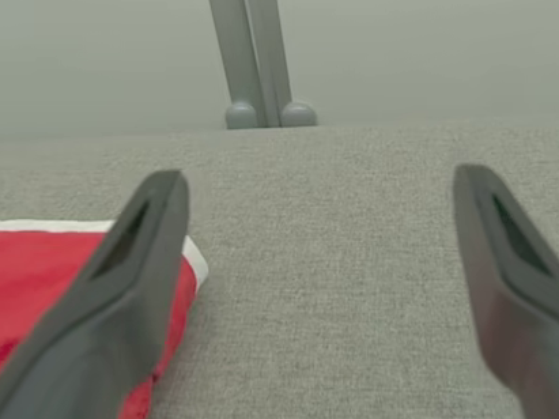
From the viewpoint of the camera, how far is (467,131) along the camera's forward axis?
0.427 m

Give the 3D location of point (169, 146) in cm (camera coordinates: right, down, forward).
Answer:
(-7.6, -4.4, 47.0)

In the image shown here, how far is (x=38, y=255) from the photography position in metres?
0.288

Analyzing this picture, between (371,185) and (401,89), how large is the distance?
37.4cm

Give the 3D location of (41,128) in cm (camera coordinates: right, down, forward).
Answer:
(-30.1, -10.3, 85.8)

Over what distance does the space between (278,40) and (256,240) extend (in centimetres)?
41.9

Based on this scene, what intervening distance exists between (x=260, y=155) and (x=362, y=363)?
7.51 inches

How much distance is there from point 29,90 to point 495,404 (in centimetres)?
72.2

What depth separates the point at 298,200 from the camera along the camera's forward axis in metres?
0.382

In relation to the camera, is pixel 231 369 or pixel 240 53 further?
pixel 240 53

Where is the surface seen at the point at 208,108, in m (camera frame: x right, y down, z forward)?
(-0.083, -0.121, 0.800)

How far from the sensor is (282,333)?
29.9 centimetres

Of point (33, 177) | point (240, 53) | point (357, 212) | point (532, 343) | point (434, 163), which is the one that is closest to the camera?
point (532, 343)

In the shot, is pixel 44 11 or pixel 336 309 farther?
pixel 44 11

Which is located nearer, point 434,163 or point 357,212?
point 357,212

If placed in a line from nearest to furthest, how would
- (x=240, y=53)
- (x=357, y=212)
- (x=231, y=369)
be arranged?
(x=231, y=369) < (x=357, y=212) < (x=240, y=53)

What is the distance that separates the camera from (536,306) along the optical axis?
3.27 inches

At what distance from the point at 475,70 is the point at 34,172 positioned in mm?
462

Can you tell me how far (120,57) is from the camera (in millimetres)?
778

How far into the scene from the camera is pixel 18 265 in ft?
0.932

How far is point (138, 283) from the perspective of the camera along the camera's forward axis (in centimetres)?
8.7

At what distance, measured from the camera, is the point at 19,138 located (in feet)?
2.858

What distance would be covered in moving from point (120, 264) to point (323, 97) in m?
0.680
